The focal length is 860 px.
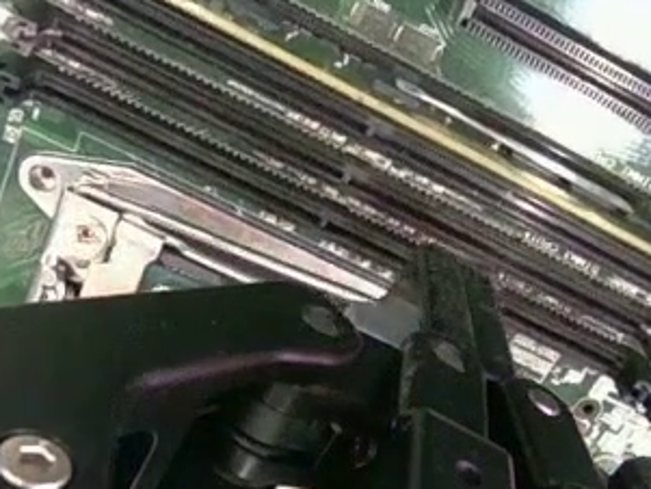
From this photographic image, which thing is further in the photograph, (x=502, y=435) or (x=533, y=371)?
(x=533, y=371)

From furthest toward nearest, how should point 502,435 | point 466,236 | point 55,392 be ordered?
point 466,236, point 502,435, point 55,392

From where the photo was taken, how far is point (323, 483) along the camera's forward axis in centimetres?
10.9

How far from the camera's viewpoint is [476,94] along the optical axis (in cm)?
16.6

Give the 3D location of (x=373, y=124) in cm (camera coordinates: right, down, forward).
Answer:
(0.9, -2.3, 16.7)

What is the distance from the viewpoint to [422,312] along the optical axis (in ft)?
0.444

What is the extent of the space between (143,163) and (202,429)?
8.4 centimetres

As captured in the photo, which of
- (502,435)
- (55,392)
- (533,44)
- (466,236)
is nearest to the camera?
(55,392)

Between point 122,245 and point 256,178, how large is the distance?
0.031 m

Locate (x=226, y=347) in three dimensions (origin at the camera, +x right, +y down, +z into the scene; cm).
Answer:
(-1.1, 1.2, 9.8)

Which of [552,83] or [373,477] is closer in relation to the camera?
[373,477]

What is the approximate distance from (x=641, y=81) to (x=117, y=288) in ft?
0.359

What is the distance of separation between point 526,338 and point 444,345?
0.070 metres

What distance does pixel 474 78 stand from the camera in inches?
6.50

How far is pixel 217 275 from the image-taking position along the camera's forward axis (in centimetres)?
18.0

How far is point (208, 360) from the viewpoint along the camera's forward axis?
9.4 cm

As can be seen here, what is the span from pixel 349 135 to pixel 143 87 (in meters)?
0.039

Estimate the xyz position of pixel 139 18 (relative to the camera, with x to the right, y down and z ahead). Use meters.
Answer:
(-0.033, -0.040, 0.163)

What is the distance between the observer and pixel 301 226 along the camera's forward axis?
0.575 feet

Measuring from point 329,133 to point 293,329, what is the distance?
71 mm

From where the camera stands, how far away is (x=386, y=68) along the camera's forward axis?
0.535 ft

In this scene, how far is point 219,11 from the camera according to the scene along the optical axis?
6.38 inches

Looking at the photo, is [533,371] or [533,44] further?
[533,371]
